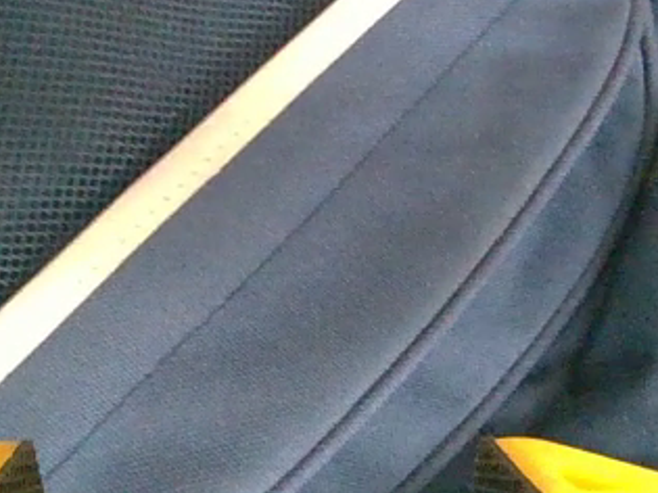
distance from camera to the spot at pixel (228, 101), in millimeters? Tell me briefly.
In this image, the depth of the spot at pixel (228, 101) is roughly 160 mm.
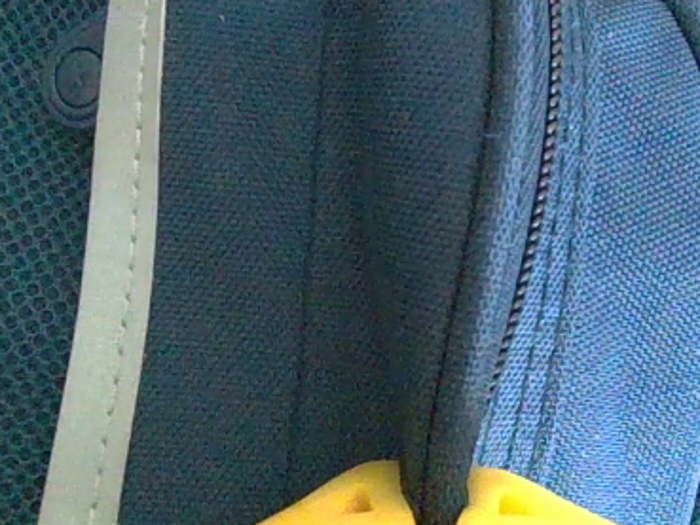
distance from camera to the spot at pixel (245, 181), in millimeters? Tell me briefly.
In this image, the depth of the spot at pixel (245, 181) is roughly 119 mm.
